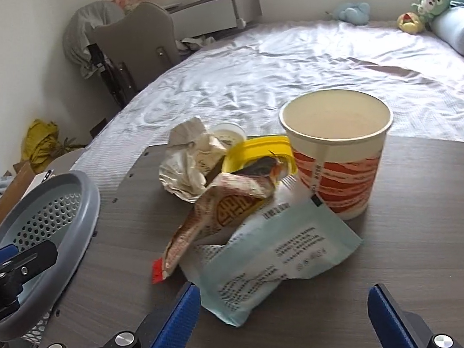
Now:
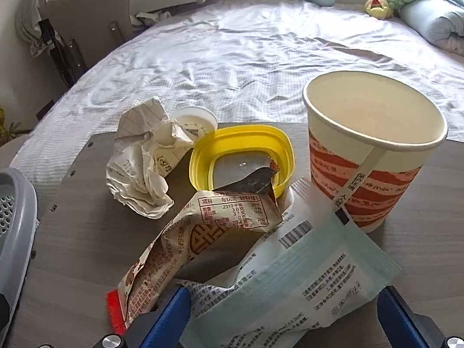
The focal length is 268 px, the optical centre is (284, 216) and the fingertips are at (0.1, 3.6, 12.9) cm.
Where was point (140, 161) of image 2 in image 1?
[185, 162]
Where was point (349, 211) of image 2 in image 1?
[323, 197]
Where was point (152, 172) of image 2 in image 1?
[194, 170]
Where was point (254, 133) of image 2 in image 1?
[275, 143]
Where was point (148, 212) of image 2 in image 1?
[189, 198]
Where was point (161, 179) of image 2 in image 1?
[201, 175]
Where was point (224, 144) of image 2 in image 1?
[252, 151]
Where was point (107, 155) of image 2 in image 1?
[160, 161]
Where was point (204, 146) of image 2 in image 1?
[235, 153]
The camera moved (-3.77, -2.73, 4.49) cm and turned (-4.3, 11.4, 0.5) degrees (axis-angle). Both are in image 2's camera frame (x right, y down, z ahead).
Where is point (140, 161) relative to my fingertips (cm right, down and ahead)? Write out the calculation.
Same point in image 1: (185, 162)
Lens distortion: too large to triangulate
Depth by eye ≈ 16.0 cm
Right of the camera ≈ -9.8 cm
Down from the camera ≈ -3.8 cm
From the fingertips = (right, down, depth) - fingertips = (-9.8, -3.8, 16.0) - (0.1, 3.6, 12.9) = (-9.9, -7.4, 3.1) cm
Between the fingers? no
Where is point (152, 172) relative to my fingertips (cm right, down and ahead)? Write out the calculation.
Same point in image 1: (194, 170)
Lens distortion: large, but it mostly cancels out here
With the camera's turn undone = (194, 170) rotated by (4.3, -11.4, -0.5) degrees = (127, 145)
Shift in y = 145 - 172 = -27 px
Pixels from centre = 145 - 216 = -71 px
Depth = (focal length × move down - pixels from centre × move ahead) / shift = (268 × (-2.73) - (-71) × 4.49) / (-27) = (-731.64 - (-318.79)) / (-27) = -412.85 / (-27) = 15.3 cm
Right of the camera ≈ -8.3 cm
Down from the camera ≈ -2.8 cm
From the fingertips = (right, down, depth) - fingertips = (-8.3, -2.8, 15.3) - (0.1, 3.6, 12.9) = (-8.4, -6.4, 2.4) cm
Between the fingers? no
